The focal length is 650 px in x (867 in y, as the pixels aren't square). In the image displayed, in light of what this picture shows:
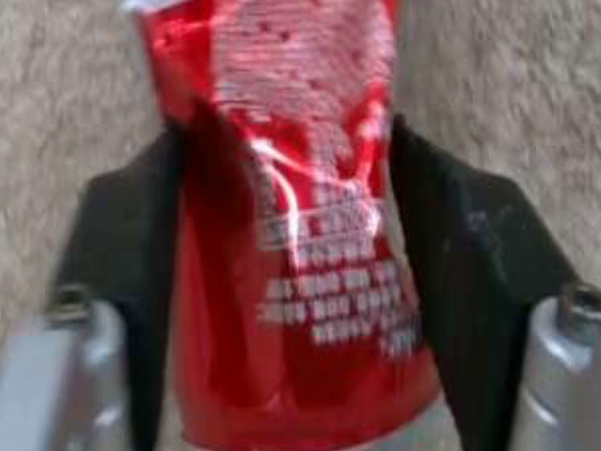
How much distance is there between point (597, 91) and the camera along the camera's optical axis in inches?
7.15

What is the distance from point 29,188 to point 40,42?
3.1 centimetres

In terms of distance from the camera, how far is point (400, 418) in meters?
0.120

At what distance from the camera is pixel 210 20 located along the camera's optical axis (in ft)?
0.392

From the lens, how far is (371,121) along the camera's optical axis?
12.1 centimetres

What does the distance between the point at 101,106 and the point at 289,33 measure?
2.68 inches

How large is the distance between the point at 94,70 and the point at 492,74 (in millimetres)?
108

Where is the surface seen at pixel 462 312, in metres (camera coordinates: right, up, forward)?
(0.025, -0.010, 0.104)

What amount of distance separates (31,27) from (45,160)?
1.17 inches

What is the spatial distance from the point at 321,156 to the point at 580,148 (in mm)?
92

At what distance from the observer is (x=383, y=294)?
0.118 meters

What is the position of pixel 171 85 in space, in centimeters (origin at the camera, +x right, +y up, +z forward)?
(-2.5, 2.0, 12.1)

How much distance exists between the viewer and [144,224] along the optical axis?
0.318ft

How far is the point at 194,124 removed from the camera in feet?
0.396

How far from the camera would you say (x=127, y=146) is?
0.165m

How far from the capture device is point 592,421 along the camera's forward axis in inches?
3.28

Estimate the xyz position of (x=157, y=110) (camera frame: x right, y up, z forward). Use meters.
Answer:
(-0.038, 0.023, 0.167)

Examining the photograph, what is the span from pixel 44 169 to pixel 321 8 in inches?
3.27
